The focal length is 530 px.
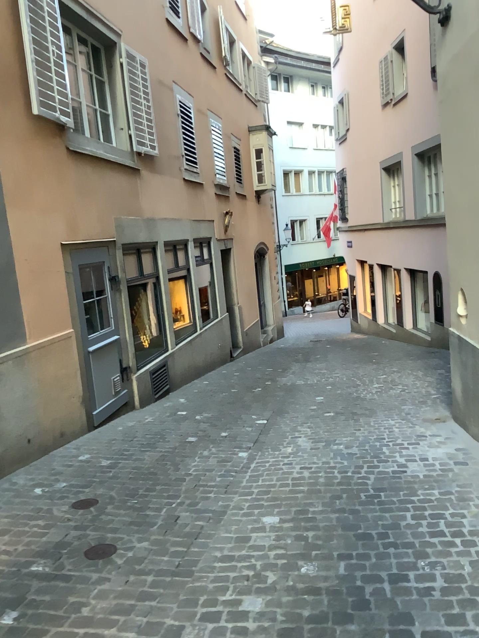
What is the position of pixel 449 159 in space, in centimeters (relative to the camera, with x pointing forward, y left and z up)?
(444, -177, 128)

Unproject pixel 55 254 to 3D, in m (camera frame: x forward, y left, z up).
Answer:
(4.93, 1.71, 0.54)

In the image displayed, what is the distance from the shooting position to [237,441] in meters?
4.97

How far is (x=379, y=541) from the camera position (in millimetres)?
2785

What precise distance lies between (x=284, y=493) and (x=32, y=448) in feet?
7.64

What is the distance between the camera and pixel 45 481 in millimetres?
4121

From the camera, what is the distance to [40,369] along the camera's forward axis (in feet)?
15.6

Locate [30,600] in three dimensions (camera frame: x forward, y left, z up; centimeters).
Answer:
(251, 99, -137)

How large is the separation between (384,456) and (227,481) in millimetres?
1245

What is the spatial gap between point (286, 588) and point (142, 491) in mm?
1687

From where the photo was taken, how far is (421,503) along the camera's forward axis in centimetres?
320

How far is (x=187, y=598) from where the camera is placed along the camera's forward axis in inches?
96.0

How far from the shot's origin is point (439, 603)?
7.27ft

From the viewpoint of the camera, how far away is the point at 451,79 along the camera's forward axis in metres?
4.12

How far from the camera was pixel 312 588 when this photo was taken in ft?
7.93

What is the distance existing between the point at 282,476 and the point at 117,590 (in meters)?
1.68

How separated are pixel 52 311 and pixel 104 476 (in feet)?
5.38
